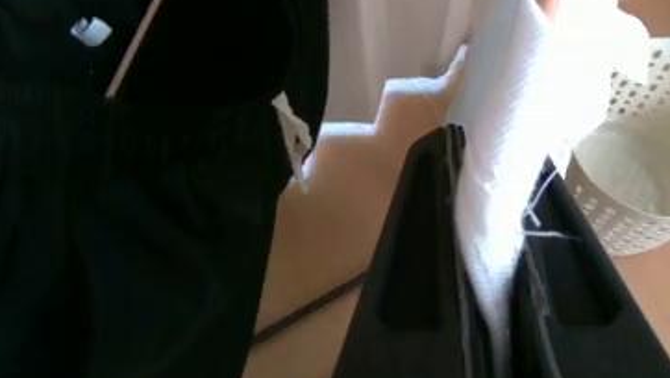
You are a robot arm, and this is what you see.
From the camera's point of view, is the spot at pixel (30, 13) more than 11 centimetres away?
Yes.
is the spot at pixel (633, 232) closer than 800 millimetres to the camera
No.
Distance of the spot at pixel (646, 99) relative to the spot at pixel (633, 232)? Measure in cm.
Around 30.3 centimetres.
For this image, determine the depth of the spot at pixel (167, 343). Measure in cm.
Around 33.7 centimetres.
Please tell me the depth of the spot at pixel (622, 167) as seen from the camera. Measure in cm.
Around 117.1 centimetres.
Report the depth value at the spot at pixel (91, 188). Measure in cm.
Around 28.5 centimetres.
